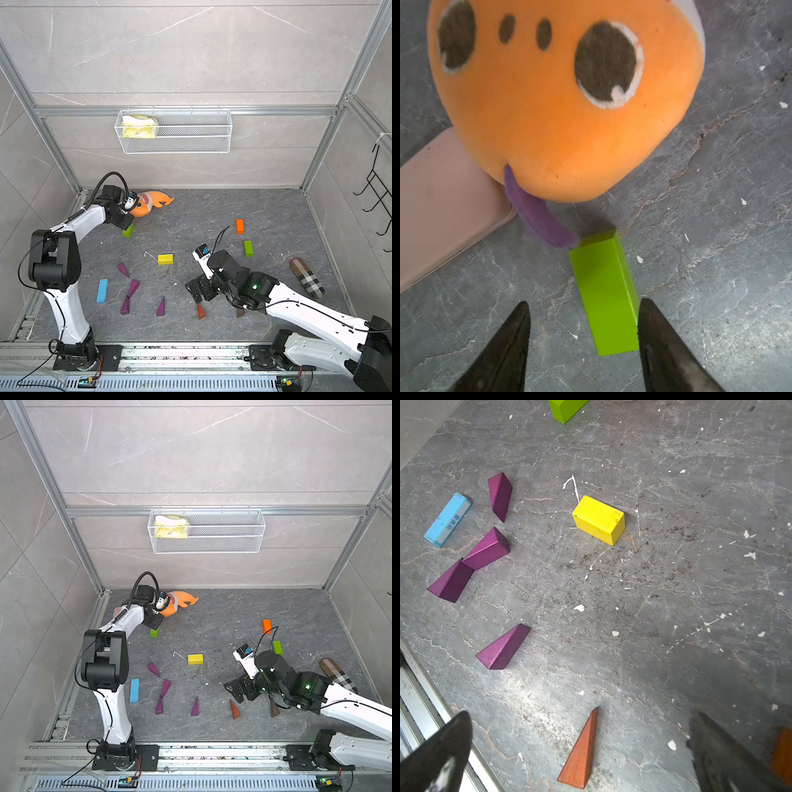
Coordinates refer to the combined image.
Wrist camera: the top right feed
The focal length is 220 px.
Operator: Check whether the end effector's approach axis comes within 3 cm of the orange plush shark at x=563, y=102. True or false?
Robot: False.
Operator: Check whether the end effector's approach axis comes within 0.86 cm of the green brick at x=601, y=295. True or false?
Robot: False.
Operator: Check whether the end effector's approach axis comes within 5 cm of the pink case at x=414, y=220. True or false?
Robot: False.
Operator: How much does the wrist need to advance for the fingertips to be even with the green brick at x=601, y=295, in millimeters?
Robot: 24 mm.
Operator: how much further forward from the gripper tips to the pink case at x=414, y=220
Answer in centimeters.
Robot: 6.6 cm.
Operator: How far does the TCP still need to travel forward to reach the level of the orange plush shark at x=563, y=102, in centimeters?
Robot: 1.5 cm.
